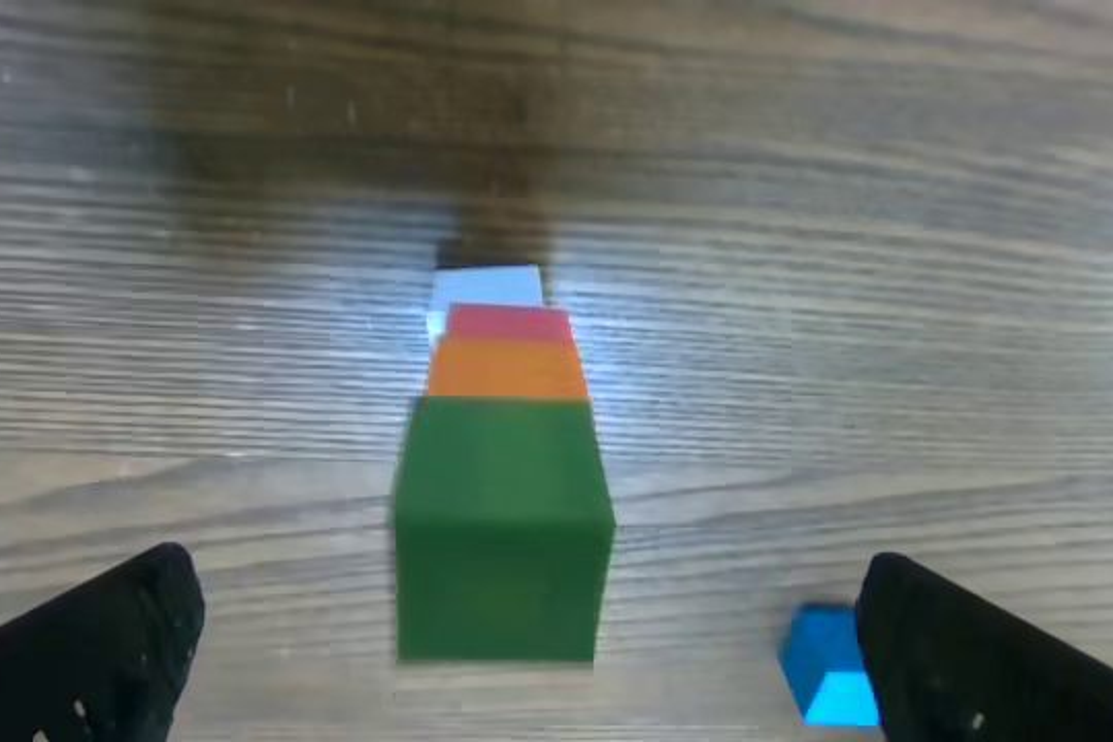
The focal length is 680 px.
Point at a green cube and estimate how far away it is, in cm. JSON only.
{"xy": [501, 526], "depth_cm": 7.9}
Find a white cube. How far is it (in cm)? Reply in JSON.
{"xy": [483, 287], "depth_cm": 16.7}
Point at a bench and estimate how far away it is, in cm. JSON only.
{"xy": [940, 227], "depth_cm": 16.9}
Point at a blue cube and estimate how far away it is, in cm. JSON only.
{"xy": [821, 664], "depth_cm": 21.5}
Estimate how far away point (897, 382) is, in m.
0.19
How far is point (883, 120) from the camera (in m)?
0.16
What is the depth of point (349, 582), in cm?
21.7
